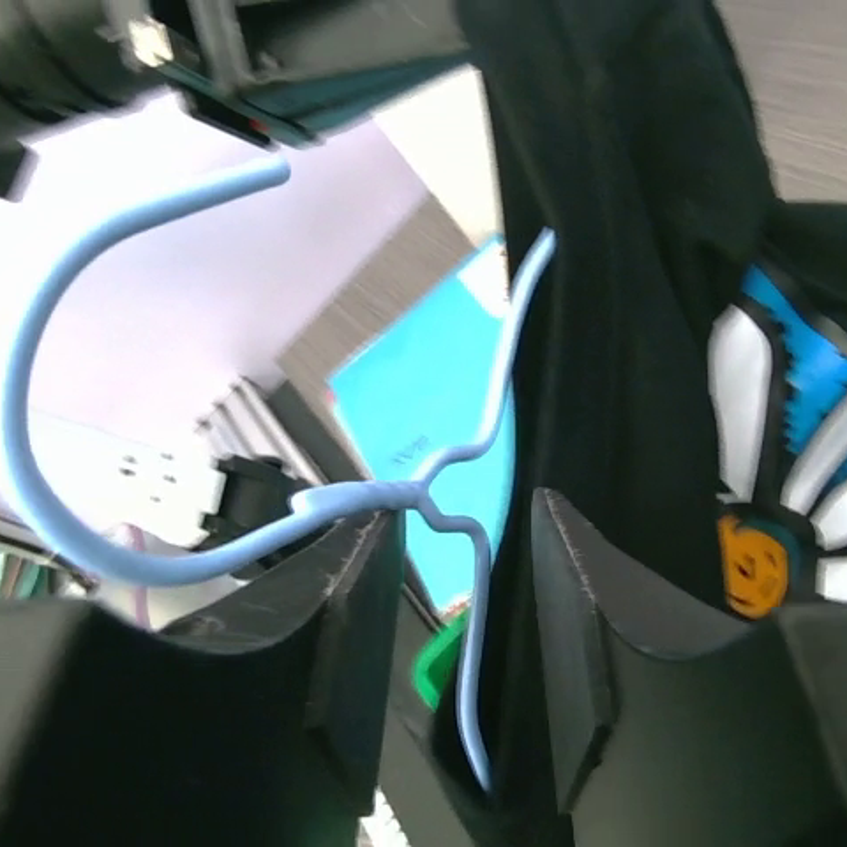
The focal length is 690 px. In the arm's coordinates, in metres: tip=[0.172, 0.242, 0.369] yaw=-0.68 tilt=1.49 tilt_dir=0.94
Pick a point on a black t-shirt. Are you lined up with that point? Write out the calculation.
Black t-shirt: at (570, 78)
Spot straight below the gripper: (763, 746)
Offset right in the picture ≈ 0.039 m (measured in the arm's xy plane; from this camera angle, the point appears left of the landing spot)
Offset up in the picture ≈ 0.117 m
Picture right, in the arm's axes = (cos(yaw), sin(yaw)) = (cos(-0.68), sin(-0.68)) = (0.778, -0.629)
Picture up, in the arm's axes = (-sin(yaw), cos(yaw)) = (0.629, 0.778)
Move = offset right * picture right + offset up * picture up = 0.039 * (0.778, -0.629) + 0.117 * (0.629, 0.778) = (0.104, 0.066) m
Goal = tip + move = (0.172, 0.242) + (0.104, 0.066) = (0.276, 0.308) m
Distance to move = sqrt(0.104^2 + 0.066^2) = 0.123 m
Lined up (within 0.02 m)? 0.123 >= 0.02, so no
